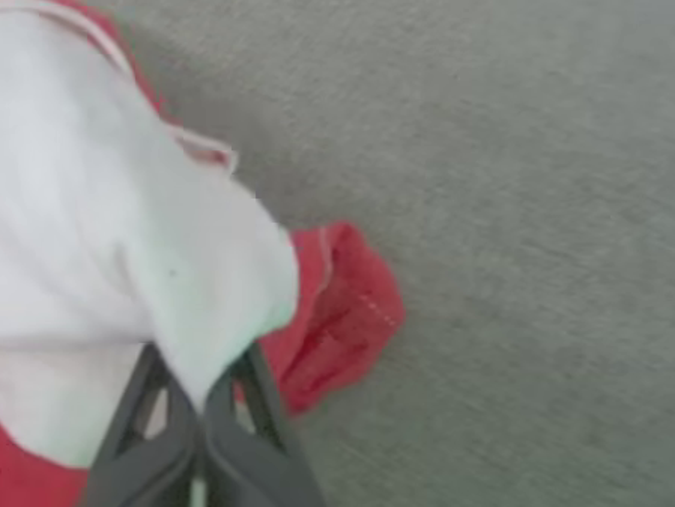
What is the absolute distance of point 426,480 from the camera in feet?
0.65

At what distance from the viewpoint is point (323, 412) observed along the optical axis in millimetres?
203

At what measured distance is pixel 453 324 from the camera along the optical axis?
215 mm

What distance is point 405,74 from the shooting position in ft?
0.81

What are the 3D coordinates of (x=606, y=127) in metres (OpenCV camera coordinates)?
(0.079, -0.038, 0.242)

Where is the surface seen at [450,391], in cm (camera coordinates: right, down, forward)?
(2.8, 3.6, 20.7)

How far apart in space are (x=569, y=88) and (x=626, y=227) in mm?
49

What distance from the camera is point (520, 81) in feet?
0.81

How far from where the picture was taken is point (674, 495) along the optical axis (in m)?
0.20

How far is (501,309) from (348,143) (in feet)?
0.22

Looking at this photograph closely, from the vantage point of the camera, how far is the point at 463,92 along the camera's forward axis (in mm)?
245

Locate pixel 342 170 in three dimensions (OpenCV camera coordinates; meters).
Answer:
(0.001, -0.025, 0.231)

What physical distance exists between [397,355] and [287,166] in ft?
0.22

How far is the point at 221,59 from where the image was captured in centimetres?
24.7

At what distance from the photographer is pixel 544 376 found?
211 mm
